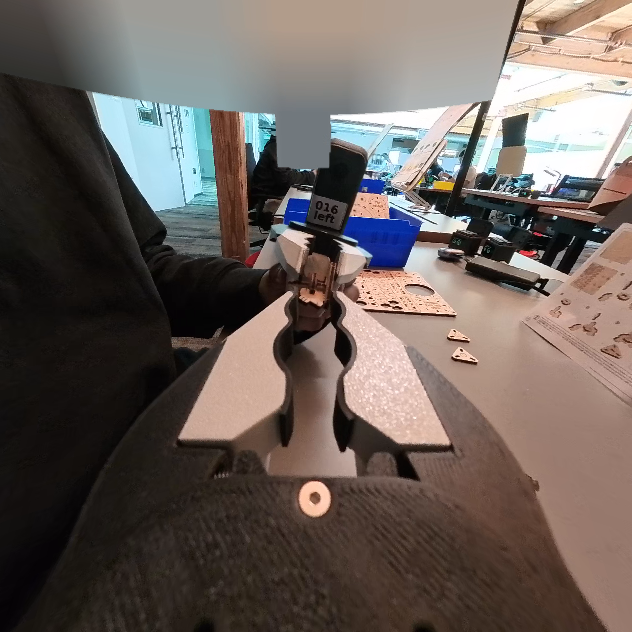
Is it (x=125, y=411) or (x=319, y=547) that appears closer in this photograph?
(x=319, y=547)

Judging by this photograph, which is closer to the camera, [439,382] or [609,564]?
[439,382]

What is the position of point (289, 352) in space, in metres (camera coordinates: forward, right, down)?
(0.108, -0.011, 0.015)

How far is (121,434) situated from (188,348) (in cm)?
15.8

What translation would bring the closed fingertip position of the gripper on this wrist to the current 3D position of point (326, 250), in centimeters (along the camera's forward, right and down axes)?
(10.2, 1.0, -4.8)

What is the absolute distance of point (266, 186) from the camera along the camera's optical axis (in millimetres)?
2190

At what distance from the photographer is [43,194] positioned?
0.182 m

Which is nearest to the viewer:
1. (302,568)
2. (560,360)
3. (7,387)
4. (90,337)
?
(302,568)

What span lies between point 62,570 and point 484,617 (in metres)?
0.066

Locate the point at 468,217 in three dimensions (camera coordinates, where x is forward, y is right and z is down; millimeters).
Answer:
(3520, 2025, -1309)

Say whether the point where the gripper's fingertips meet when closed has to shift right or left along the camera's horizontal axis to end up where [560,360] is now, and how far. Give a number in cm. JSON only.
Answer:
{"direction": "right", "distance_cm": 30.8}

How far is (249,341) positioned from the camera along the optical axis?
0.313 ft

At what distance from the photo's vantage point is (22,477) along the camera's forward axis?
144mm

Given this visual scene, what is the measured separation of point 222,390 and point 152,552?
0.123ft

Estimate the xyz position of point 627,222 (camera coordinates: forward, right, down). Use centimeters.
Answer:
(35.1, 41.3, -12.4)

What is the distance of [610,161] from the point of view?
468.2 cm

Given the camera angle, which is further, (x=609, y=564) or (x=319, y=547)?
(x=609, y=564)

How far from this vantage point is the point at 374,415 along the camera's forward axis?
0.070 meters

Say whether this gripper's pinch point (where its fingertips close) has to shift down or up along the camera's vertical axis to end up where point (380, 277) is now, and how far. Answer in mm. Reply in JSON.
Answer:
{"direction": "up", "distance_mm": 63}

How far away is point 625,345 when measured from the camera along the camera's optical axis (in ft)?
0.973

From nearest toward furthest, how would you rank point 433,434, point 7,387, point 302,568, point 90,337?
point 302,568 → point 433,434 → point 7,387 → point 90,337

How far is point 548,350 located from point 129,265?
0.500m

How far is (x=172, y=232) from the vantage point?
3246 millimetres

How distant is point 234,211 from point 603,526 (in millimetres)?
2063

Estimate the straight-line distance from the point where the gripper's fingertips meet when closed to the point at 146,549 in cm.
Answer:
12.4

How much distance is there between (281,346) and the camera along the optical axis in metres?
0.098

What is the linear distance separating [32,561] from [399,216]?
0.746 metres
